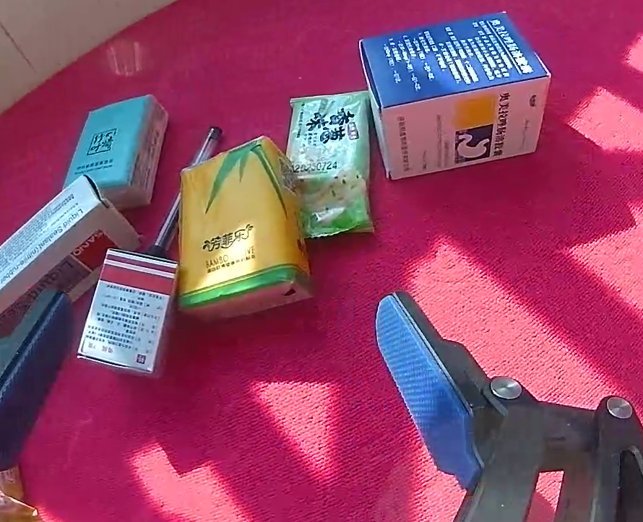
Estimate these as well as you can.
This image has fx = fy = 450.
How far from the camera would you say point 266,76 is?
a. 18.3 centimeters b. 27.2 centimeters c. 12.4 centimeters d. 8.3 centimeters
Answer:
b
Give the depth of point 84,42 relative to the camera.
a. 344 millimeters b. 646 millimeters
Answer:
a
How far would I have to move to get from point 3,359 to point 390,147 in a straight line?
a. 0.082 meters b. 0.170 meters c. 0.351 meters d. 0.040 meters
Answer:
b
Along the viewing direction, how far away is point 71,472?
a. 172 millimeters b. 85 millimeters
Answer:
a
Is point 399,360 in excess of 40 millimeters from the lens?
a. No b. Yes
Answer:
b
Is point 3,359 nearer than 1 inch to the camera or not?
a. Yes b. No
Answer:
b
